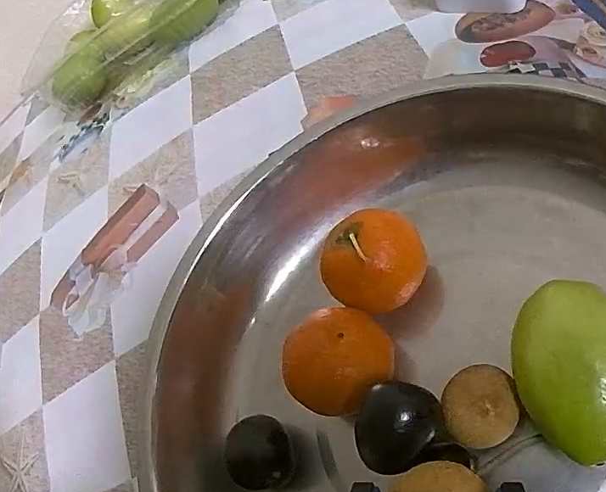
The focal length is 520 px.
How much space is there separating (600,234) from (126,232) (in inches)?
9.40

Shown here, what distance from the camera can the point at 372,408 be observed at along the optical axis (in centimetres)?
14.0

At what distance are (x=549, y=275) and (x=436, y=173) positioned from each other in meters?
0.062

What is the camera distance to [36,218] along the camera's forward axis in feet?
1.161

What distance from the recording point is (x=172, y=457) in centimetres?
17.6

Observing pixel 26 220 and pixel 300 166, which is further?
pixel 26 220

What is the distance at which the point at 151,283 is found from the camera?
258 millimetres

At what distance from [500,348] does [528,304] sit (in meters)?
0.034

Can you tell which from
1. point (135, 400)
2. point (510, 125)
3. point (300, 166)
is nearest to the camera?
point (510, 125)

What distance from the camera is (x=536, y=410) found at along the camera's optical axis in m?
0.127

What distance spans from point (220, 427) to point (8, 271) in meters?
0.251

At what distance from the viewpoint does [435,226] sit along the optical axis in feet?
0.646

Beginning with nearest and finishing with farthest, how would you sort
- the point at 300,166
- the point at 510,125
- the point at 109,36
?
the point at 510,125
the point at 300,166
the point at 109,36

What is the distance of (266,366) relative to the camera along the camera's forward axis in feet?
0.659

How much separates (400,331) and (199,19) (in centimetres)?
28.4

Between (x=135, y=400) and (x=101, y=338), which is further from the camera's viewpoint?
(x=101, y=338)

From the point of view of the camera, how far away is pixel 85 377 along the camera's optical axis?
25.4cm

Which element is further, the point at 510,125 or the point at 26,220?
the point at 26,220

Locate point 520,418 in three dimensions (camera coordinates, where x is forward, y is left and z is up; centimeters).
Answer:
(14.9, -6.9, -5.4)

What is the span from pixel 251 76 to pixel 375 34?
0.076 meters

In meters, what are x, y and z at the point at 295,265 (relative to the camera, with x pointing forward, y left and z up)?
(0.214, 0.003, -0.008)

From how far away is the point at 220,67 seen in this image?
32.7cm

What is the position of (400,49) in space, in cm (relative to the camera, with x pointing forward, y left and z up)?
(26.2, -4.6, 10.6)
